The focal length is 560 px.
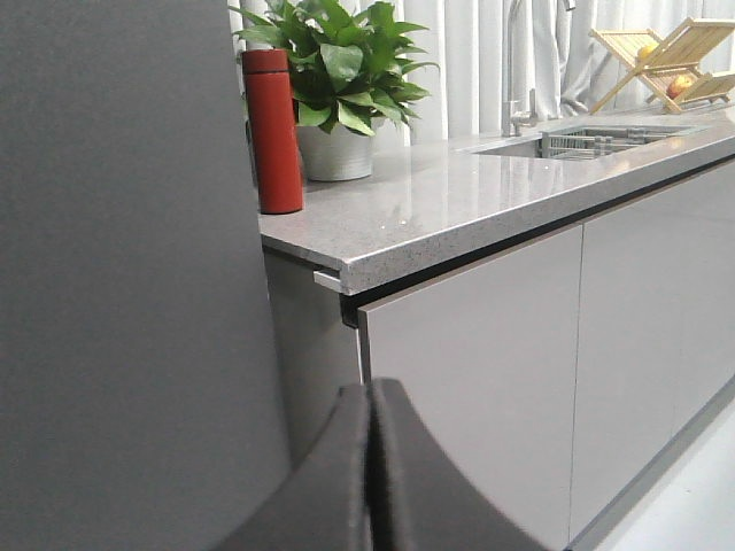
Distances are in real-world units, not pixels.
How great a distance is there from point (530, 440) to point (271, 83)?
2.374ft

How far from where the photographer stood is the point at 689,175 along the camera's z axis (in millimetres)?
1296

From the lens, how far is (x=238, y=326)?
595 mm

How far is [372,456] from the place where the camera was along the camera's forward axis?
90mm

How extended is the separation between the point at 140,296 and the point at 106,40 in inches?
8.31

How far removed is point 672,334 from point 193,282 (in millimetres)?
1227

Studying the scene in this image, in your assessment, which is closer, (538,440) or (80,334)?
(80,334)

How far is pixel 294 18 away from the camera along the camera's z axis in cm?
108.7

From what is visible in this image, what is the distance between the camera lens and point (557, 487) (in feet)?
3.567

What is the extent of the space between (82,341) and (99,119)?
18.1cm

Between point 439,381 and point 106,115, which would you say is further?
point 439,381

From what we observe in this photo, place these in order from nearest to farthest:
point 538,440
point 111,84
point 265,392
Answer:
point 111,84
point 265,392
point 538,440

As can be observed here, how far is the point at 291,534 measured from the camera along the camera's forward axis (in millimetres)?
65

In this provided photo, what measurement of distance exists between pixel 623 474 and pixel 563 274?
63.3 cm

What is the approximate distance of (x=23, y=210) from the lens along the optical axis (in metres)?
0.420

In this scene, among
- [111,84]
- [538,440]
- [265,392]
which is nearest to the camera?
[111,84]

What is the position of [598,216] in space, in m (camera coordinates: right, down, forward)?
(0.413, -0.080, 0.999)

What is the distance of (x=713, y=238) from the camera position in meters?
1.436

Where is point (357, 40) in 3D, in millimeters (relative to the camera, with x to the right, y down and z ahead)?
(-11, -412, 1057)

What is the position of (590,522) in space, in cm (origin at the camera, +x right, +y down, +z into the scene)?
(49.5, 56.9, 124.5)

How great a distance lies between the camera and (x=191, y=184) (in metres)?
0.524

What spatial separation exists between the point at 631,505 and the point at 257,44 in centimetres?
134.1

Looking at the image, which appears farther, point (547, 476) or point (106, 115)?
point (547, 476)
